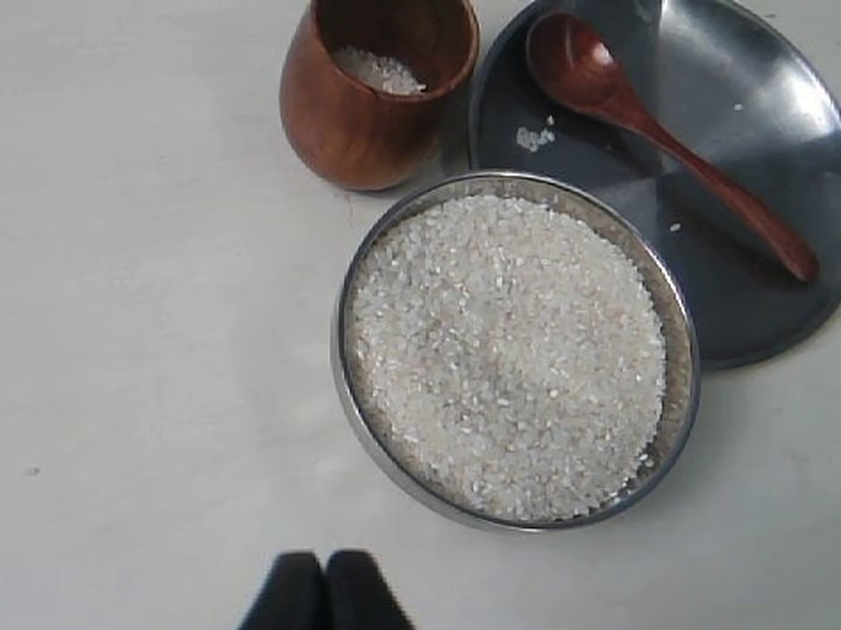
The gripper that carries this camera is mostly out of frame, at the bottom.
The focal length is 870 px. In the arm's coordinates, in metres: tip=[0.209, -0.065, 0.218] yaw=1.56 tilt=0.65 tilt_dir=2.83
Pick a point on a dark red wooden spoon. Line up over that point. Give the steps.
Dark red wooden spoon: at (573, 66)
Where the gripper would land: (188, 615)
Offset right in the picture: about 0.171 m
Offset up in the picture: about 0.255 m
Picture right, in the arm's axes = (cos(yaw), sin(yaw)) = (cos(1.56), sin(1.56)) = (0.011, 1.000)
Picture up, in the arm's axes = (-sin(yaw), cos(yaw)) = (-1.000, 0.011)
Move = offset right * picture right + offset up * picture up = 0.171 * (0.011, 1.000) + 0.255 * (-1.000, 0.011) = (-0.253, 0.174) m
New position = tip + move = (0.209, -0.065) + (-0.253, 0.174) = (-0.044, 0.109) m
Length of the move = sqrt((-0.253)^2 + 0.174^2) = 0.307 m
Already lined up (within 0.02 m)? 0.307 >= 0.02, so no
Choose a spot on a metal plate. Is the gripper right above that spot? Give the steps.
Metal plate: at (712, 70)
Where the gripper would land: (188, 615)
Offset right in the picture: about 0.250 m
Offset up in the picture: about 0.268 m
Picture right, in the arm's axes = (cos(yaw), sin(yaw)) = (cos(1.56), sin(1.56)) = (0.011, 1.000)
Picture up, in the arm's axes = (-sin(yaw), cos(yaw)) = (-1.000, 0.011)
Move = offset right * picture right + offset up * picture up = 0.250 * (0.011, 1.000) + 0.268 * (-1.000, 0.011) = (-0.265, 0.253) m
New position = tip + move = (0.209, -0.065) + (-0.265, 0.253) = (-0.056, 0.188) m
Length of the move = sqrt((-0.265)^2 + 0.253^2) = 0.366 m
Lined up (within 0.02 m)? 0.366 >= 0.02, so no
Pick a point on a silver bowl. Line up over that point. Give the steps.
Silver bowl: at (558, 196)
Where the gripper would land: (188, 615)
Offset right in the picture: about 0.132 m
Offset up in the picture: about 0.159 m
Picture right, in the arm's axes = (cos(yaw), sin(yaw)) = (cos(1.56), sin(1.56)) = (0.011, 1.000)
Picture up, in the arm's axes = (-sin(yaw), cos(yaw)) = (-1.000, 0.011)
Move = offset right * picture right + offset up * picture up = 0.132 * (0.011, 1.000) + 0.159 * (-1.000, 0.011) = (-0.158, 0.134) m
New position = tip + move = (0.209, -0.065) + (-0.158, 0.134) = (0.051, 0.069) m
Length of the move = sqrt((-0.158)^2 + 0.134^2) = 0.207 m
Already lined up (within 0.02 m)? 0.207 >= 0.02, so no
